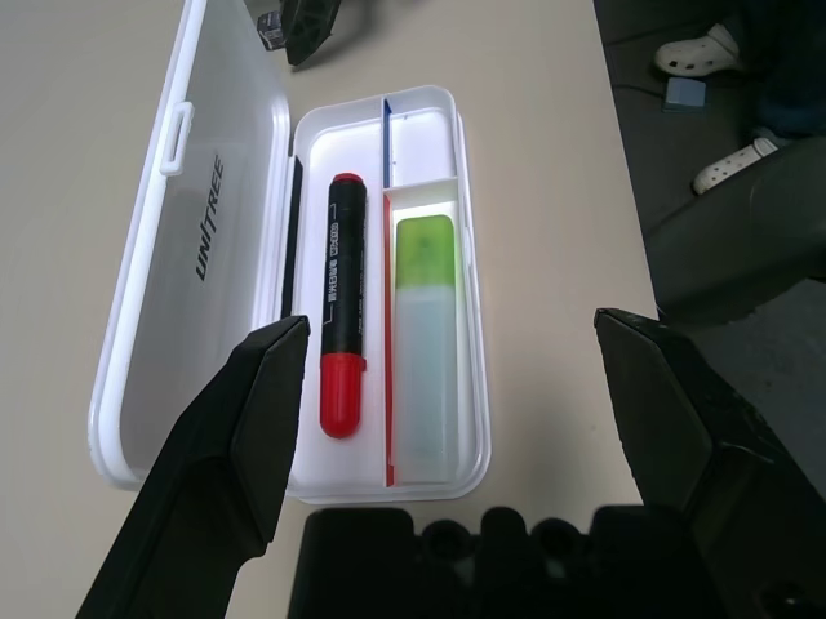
Q1. What distance is there between the pale highlighter and the red marker, in meters? Round it.
A1. 0.04

